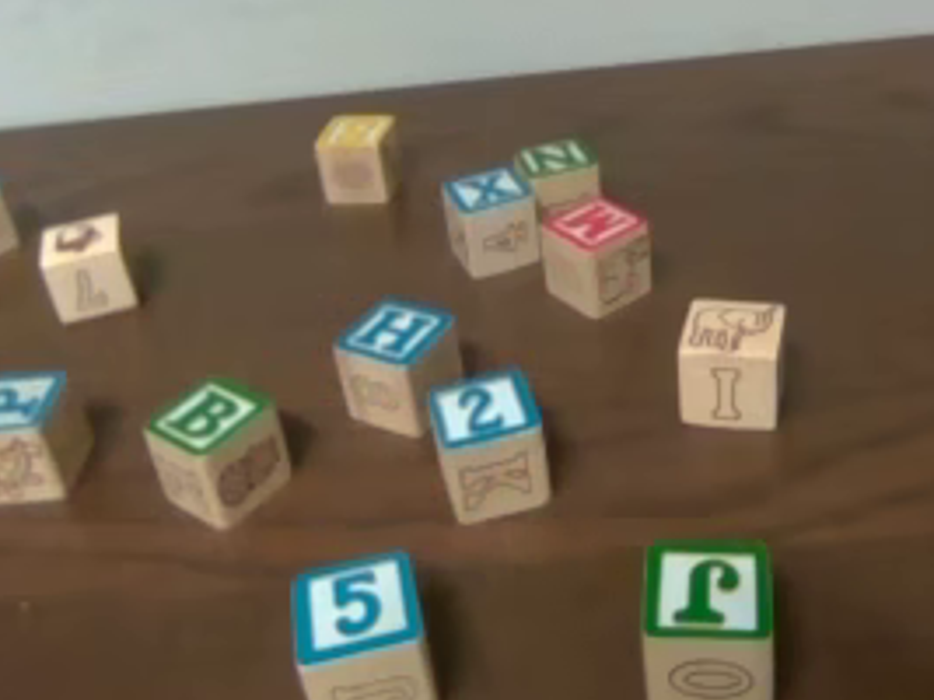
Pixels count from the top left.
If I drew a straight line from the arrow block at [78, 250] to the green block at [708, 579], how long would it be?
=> Approx. 29.0 centimeters.
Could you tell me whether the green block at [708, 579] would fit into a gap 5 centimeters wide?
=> Yes.
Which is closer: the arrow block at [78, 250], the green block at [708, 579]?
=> The green block.
